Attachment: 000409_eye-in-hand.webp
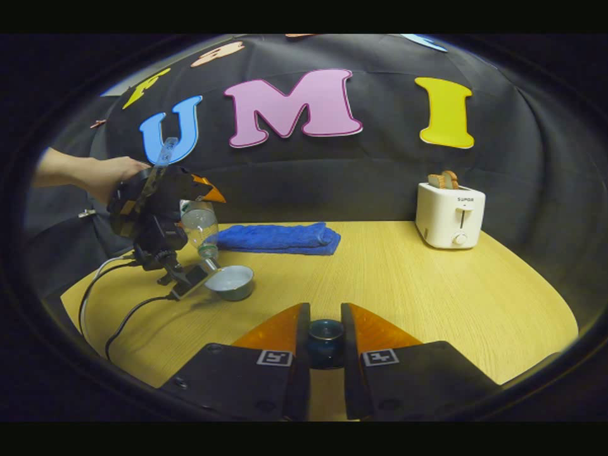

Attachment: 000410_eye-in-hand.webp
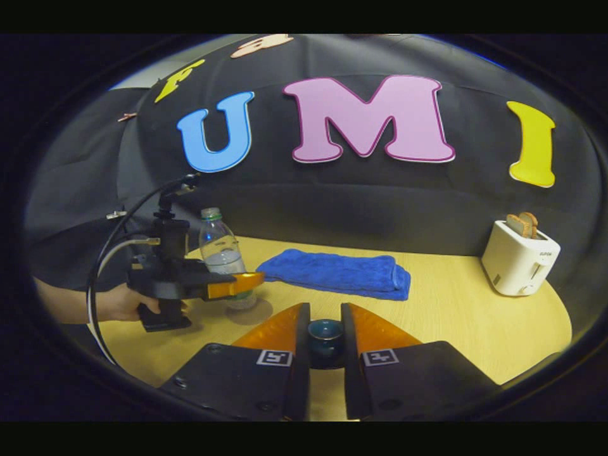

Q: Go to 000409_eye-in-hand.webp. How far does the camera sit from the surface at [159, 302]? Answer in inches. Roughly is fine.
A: I'd say 12 in.
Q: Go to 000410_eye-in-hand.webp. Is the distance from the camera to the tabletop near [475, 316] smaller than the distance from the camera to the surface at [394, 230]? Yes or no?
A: Yes
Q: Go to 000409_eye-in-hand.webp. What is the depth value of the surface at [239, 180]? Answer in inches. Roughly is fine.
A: 24 in.
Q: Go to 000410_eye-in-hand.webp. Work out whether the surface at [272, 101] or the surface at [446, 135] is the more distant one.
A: Looks like the surface at [272, 101].
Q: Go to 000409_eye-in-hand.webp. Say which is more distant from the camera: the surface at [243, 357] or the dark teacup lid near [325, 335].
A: The more distant is the dark teacup lid near [325, 335].
